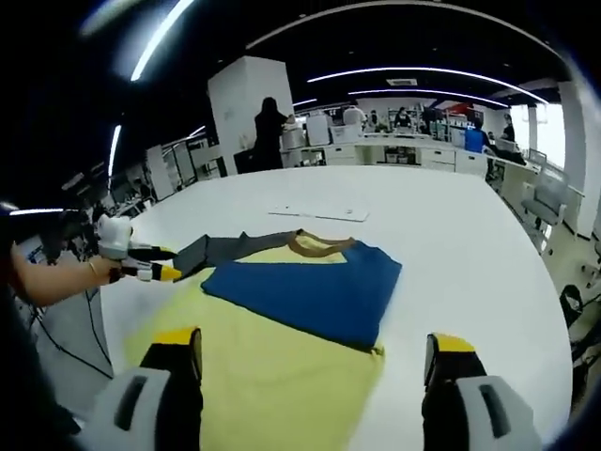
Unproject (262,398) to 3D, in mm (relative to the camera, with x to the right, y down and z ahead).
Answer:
(-50, 162, 154)

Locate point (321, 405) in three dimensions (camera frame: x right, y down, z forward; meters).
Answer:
(0.011, 0.157, 0.143)

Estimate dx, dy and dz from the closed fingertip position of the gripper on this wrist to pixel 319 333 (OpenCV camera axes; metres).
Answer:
(0.000, 0.053, 0.090)

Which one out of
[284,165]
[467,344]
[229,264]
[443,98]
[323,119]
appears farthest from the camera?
[443,98]

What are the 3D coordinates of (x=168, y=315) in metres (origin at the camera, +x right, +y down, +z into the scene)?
(-0.252, 0.130, 0.270)

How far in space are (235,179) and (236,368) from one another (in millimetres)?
1295

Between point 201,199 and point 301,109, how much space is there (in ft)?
19.289

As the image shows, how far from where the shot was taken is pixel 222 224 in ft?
1.904

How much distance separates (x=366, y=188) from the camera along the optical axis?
63.4cm

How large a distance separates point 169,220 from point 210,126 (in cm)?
289.4

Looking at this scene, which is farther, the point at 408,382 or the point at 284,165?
the point at 284,165

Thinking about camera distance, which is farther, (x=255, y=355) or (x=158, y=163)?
(x=158, y=163)

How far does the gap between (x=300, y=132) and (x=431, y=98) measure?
5267mm

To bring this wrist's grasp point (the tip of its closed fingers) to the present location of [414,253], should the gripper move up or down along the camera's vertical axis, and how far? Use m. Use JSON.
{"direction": "up", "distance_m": 0.035}

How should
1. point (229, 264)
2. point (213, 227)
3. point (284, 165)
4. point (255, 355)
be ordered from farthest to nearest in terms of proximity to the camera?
1. point (284, 165)
2. point (213, 227)
3. point (229, 264)
4. point (255, 355)

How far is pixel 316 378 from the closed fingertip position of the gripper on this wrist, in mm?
96

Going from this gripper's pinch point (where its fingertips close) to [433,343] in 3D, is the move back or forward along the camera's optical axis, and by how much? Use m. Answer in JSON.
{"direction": "back", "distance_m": 0.045}

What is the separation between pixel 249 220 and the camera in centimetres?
56.3

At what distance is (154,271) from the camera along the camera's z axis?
0.274 metres

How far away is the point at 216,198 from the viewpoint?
897 millimetres

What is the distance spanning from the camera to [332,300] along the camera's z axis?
25.5 centimetres

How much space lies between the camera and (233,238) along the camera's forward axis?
46.9cm

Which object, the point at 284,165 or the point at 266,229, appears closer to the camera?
the point at 266,229

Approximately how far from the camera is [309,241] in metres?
0.392

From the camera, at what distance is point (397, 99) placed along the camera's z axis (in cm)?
460.0

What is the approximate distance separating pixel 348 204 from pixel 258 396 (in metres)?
0.494

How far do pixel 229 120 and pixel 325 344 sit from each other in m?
3.297
